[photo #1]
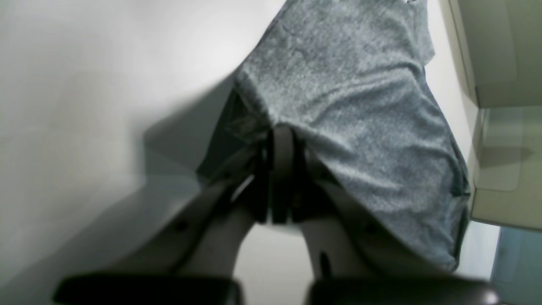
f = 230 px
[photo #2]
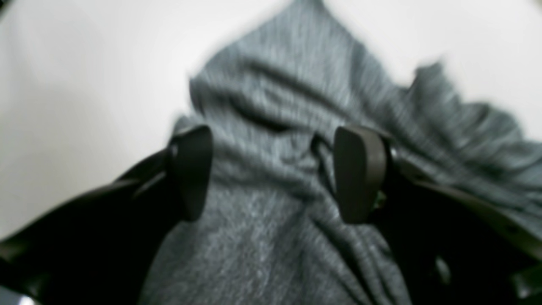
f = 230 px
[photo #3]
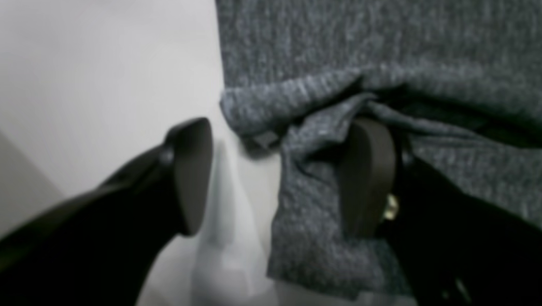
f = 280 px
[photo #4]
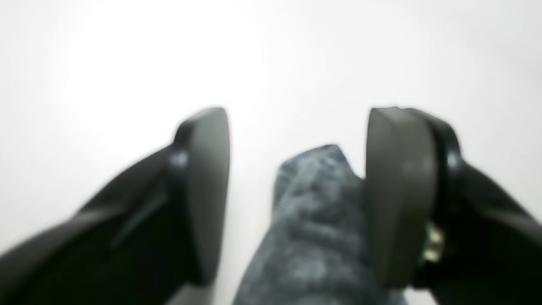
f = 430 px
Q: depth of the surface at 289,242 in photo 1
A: It's roughly 19.2 centimetres from the lens.
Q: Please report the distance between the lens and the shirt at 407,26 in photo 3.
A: That's 10.2 centimetres.
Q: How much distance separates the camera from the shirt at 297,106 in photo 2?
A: The depth is 20.1 centimetres.
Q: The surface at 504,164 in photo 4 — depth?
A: About 16.2 centimetres from the camera.
